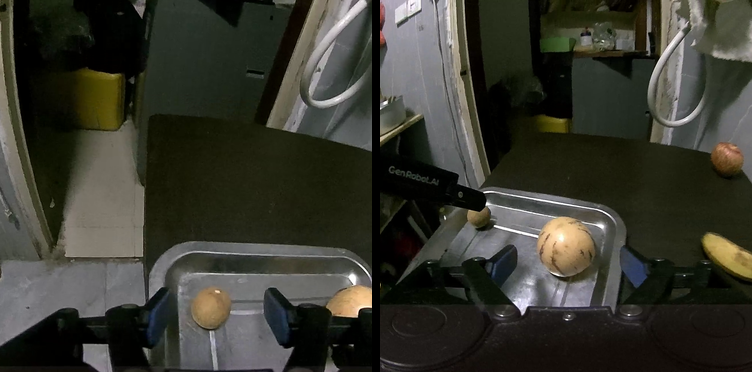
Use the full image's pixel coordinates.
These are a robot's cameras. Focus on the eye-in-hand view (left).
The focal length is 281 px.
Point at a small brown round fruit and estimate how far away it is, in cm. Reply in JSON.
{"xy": [210, 307], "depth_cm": 17.7}
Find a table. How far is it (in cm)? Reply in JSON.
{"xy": [272, 191], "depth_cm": 30.7}
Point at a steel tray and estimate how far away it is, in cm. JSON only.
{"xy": [265, 255], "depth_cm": 22.8}
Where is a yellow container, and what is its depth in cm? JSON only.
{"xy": [91, 100], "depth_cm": 133.0}
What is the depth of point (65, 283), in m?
0.93
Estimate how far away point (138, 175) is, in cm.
128.8
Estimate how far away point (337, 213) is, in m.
0.31
